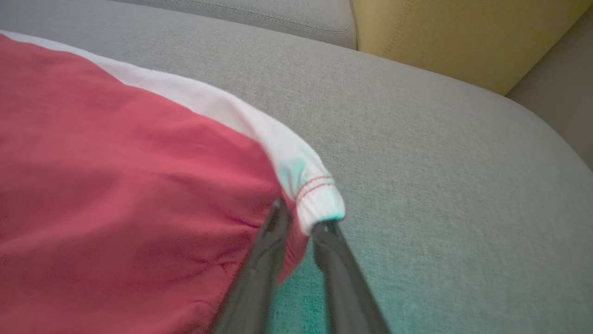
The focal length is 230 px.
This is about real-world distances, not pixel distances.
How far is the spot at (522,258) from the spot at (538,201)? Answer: 0.073m
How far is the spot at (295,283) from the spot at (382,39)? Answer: 0.477m
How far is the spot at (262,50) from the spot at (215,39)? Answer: 0.050m
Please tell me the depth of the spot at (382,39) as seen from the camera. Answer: 0.422m
